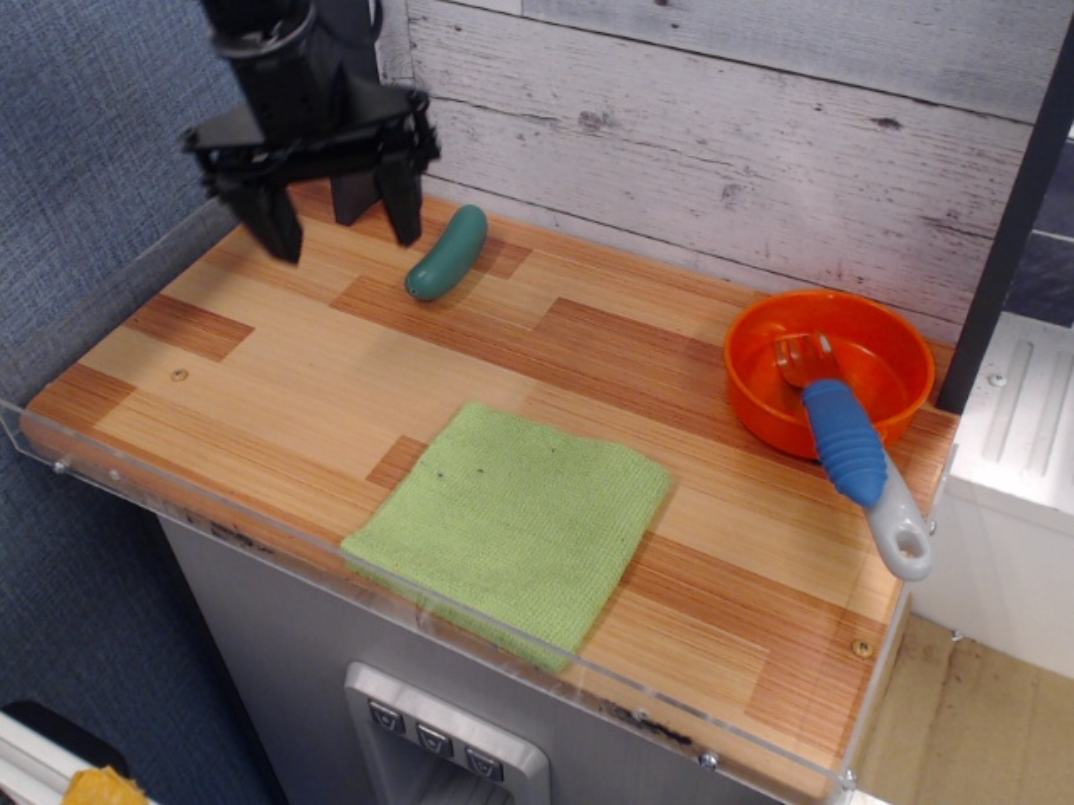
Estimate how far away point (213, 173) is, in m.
0.424
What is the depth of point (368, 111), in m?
0.404
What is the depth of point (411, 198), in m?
0.426
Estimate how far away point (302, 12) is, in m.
0.370
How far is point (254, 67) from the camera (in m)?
0.363
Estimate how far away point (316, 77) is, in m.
0.381
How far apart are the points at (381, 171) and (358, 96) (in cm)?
3.1
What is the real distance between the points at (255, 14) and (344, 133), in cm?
5.9
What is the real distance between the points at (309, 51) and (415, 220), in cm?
8.6
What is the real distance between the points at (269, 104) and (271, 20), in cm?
3.7
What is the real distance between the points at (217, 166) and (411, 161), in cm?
8.3
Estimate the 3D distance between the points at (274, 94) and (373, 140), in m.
0.050
